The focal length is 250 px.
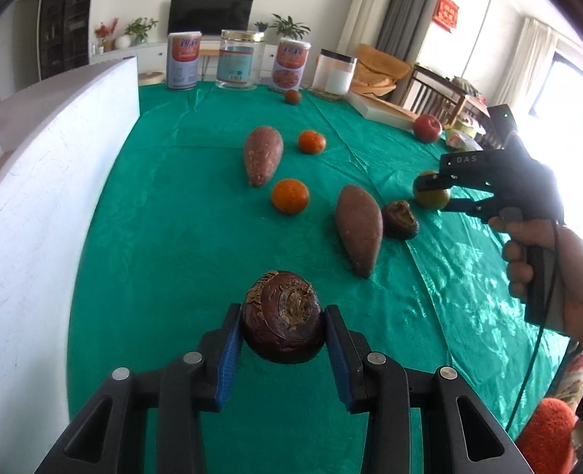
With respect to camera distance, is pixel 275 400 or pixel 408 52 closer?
pixel 275 400

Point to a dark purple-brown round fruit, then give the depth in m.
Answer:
[284,323], 0.098 m

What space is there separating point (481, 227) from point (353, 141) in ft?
0.805

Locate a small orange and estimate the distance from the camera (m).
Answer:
(293, 97), 0.395 m

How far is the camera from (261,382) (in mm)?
121

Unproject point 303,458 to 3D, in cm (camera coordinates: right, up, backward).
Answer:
(0.8, -12.1, -9.4)

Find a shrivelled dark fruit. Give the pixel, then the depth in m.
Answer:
(400,219), 0.214 m

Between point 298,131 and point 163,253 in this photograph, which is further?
point 298,131

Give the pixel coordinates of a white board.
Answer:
(46, 203)

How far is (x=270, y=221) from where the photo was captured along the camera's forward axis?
0.203m

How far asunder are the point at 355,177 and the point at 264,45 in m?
0.345

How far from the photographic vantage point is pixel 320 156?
29.5cm

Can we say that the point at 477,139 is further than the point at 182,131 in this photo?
Yes

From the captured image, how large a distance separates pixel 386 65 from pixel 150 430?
2649 mm

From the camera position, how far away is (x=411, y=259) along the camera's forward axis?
213mm

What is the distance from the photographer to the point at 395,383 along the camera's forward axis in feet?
0.199

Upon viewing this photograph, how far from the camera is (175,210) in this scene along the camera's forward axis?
0.187 metres

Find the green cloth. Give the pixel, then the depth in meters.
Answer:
(190,263), 0.160 meters

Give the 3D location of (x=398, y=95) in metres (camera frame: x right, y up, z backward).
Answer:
(1.101, 1.449, -2.052)

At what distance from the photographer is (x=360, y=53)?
191.0 cm

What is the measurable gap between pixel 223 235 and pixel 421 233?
203 mm

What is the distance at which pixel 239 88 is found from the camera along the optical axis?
414 mm
